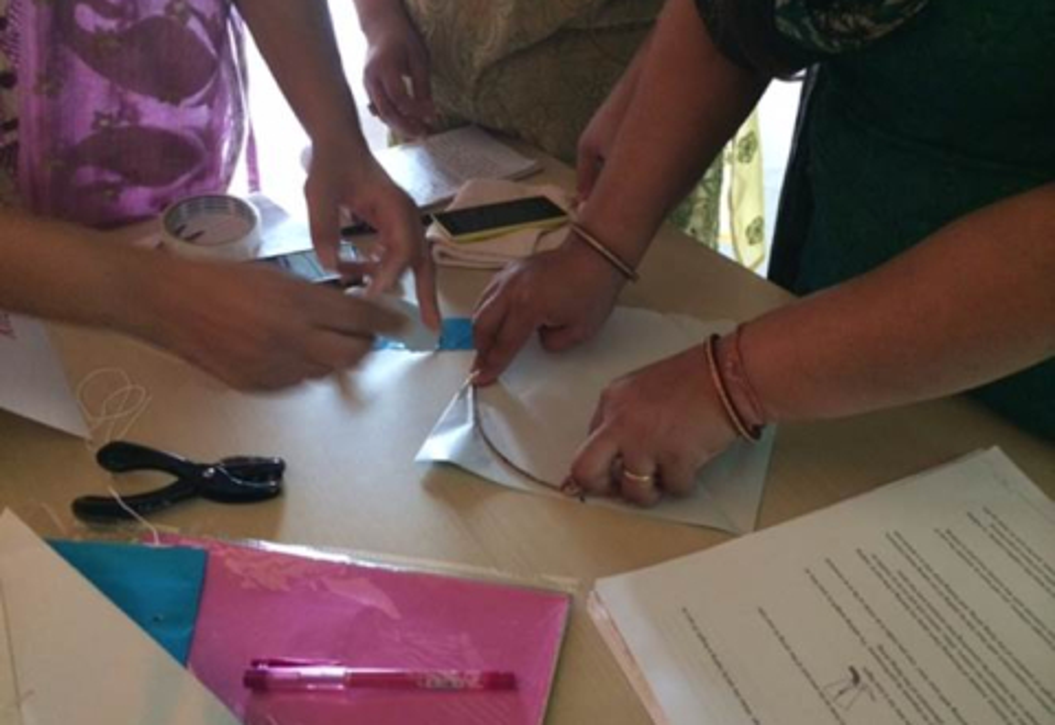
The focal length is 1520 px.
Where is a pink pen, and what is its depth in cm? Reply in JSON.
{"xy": [365, 677], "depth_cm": 80.8}
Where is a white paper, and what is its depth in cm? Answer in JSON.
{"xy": [568, 409], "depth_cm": 100.2}
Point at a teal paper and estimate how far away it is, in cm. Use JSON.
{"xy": [146, 585], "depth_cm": 84.9}
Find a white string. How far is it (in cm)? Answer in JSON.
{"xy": [110, 405], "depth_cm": 98.2}
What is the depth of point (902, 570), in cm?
87.0
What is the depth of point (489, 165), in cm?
127.8
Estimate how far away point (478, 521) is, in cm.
91.0
